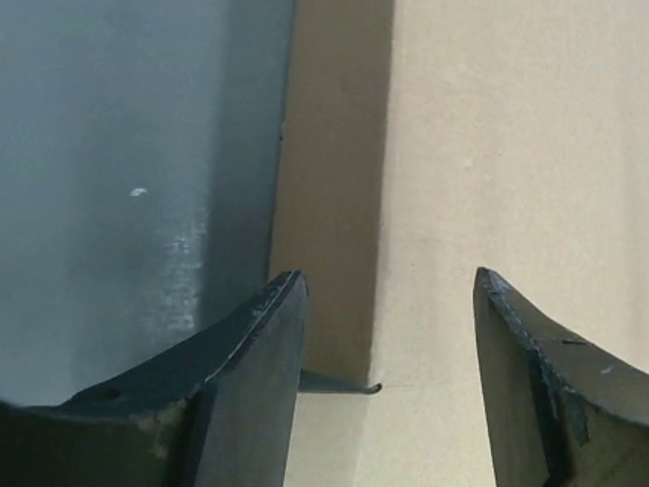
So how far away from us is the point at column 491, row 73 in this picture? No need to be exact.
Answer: Approximately 20 cm.
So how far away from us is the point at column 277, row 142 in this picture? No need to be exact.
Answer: Approximately 22 cm.
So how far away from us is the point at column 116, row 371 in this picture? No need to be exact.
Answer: Approximately 19 cm.
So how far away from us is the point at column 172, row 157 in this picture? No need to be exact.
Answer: Approximately 20 cm.
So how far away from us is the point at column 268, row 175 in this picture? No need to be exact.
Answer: Approximately 22 cm.
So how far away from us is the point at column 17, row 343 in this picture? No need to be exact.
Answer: Approximately 18 cm.
